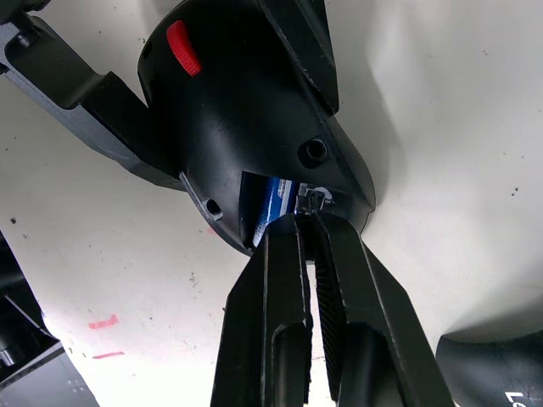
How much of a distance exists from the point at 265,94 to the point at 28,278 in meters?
0.17

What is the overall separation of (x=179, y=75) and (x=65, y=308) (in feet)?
0.50

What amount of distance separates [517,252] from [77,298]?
214 millimetres

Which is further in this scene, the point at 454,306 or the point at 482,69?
the point at 454,306

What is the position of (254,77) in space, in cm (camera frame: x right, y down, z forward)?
(-0.4, -3.7, 9.8)

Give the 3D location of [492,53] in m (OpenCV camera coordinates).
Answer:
(0.073, -0.047, 0.105)

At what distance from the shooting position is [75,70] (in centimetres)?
10.0

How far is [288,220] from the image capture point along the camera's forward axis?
0.327ft

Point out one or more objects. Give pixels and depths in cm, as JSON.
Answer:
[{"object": "glossy blue battery", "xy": [273, 199], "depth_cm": 11.1}, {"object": "tiny receiver", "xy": [315, 199], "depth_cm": 10.6}]

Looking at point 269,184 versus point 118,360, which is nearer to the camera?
point 269,184

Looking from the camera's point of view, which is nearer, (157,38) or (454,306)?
(157,38)

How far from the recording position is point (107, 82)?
102 millimetres

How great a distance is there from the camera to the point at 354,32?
113 mm

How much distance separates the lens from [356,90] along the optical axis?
118 millimetres

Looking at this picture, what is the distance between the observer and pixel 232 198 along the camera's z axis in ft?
0.36

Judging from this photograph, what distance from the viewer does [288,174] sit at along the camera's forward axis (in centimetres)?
10.0

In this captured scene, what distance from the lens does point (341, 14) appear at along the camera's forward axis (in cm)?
11.2
